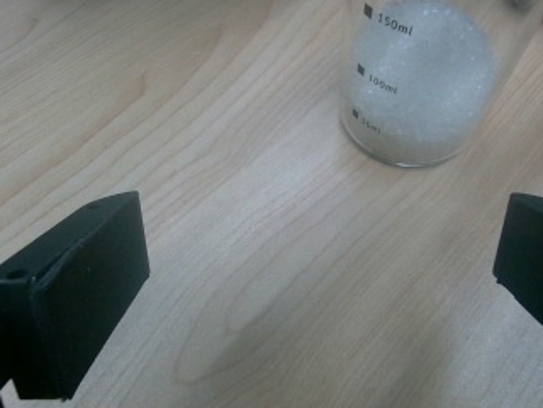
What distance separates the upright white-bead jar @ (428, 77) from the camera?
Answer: 15.1 centimeters
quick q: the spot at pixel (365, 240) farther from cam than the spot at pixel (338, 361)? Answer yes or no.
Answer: yes
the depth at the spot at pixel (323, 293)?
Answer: 16.7 centimeters
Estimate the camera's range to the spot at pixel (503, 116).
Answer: 20.1 centimeters
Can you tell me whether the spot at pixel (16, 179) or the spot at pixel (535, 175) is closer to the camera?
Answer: the spot at pixel (535, 175)
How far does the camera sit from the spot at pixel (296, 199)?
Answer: 19.1 centimeters
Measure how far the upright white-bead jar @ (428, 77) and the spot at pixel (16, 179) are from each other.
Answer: 22.4 centimeters
